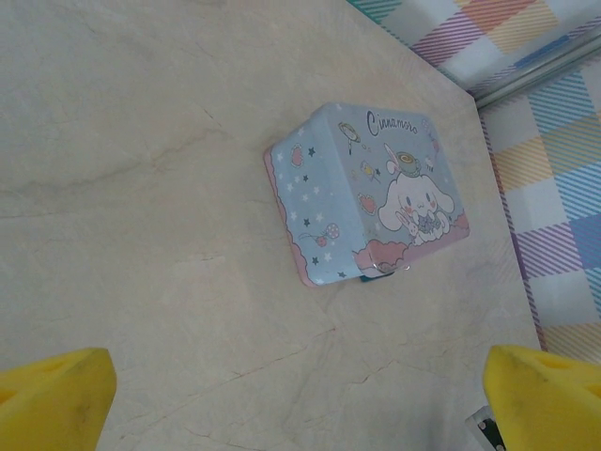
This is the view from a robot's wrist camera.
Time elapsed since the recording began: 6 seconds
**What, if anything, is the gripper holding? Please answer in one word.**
Nothing

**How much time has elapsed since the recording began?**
Six seconds have elapsed since the recording began.

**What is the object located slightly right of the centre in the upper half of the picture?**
A decorated box

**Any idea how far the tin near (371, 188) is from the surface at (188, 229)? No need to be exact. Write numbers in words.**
Thirteen centimetres

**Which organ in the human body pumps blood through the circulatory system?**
The heart pumps blood through the circulatory system.

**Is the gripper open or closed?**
Open

